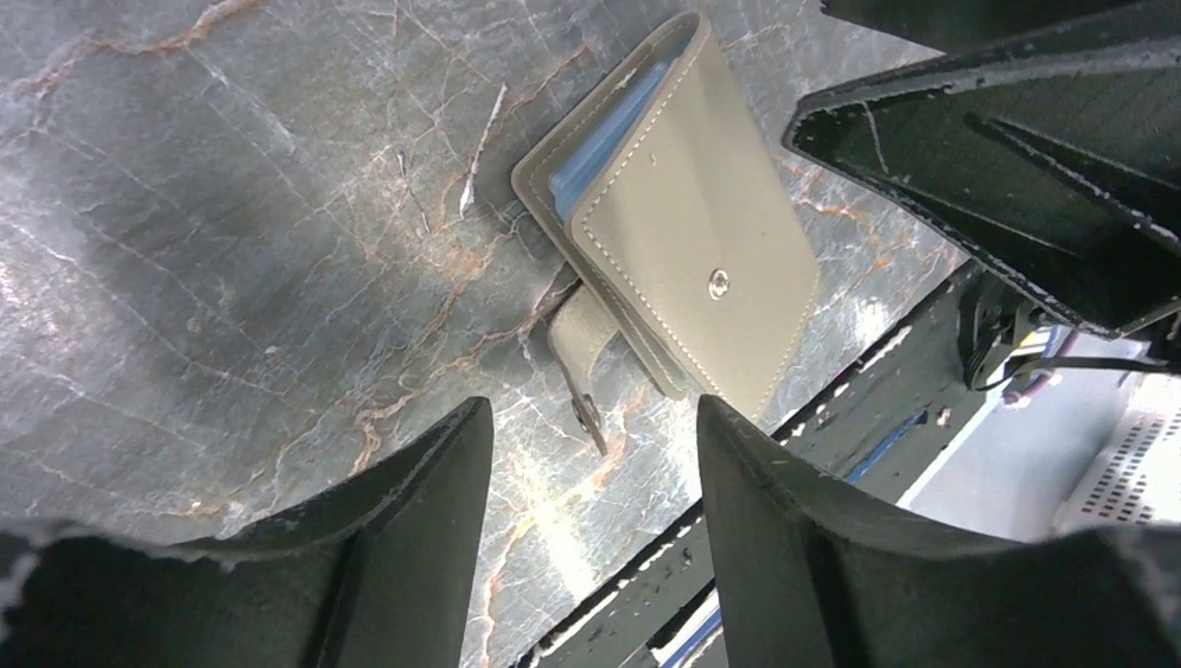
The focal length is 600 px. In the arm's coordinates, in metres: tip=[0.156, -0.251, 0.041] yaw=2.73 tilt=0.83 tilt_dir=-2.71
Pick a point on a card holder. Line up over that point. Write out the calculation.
Card holder: at (678, 235)
Spot straight below the gripper: (522, 371)
Gap right in the picture ≈ 0.032 m
Gap up in the picture ≈ 0.040 m
Picture right, in the arm's axes = (cos(yaw), sin(yaw)) = (cos(2.73), sin(2.73)) = (-0.916, 0.400)
Picture up, in the arm's axes = (-sin(yaw), cos(yaw)) = (-0.400, -0.916)
Move = gap right × picture right + gap up × picture up = 0.032 × (-0.916, 0.400) + 0.040 × (-0.400, -0.916) = (-0.045, -0.024) m
Target = tip + move = (0.156, -0.251) + (-0.045, -0.024) = (0.111, -0.275) m
Length of the move = √((-0.045)² + (-0.024)²) = 0.051 m
Lined up before the move (within 0.02 m)? 0.051 ≥ 0.02, so no
